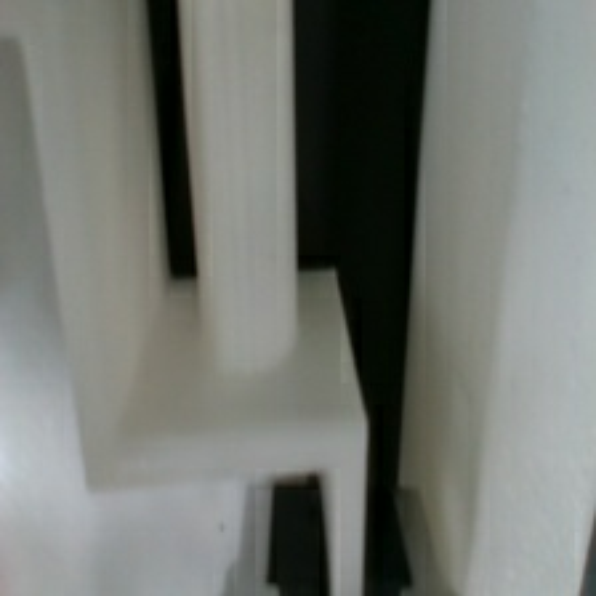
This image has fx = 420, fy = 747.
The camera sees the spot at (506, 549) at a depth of 65 mm.
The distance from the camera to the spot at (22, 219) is 75 mm.
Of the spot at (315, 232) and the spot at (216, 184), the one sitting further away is the spot at (315, 232).
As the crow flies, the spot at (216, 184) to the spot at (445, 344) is 41 mm.
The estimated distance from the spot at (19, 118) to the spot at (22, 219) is 10 mm.
